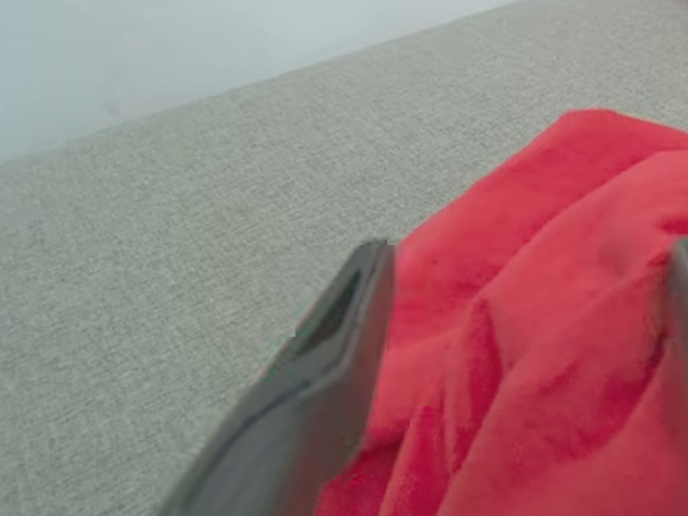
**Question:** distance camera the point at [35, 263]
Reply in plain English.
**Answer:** Depth: 28.4 cm.

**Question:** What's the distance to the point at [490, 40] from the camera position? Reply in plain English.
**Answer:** 40.4 cm from the camera.

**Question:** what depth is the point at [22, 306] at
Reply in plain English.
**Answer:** It's 26.5 cm away.

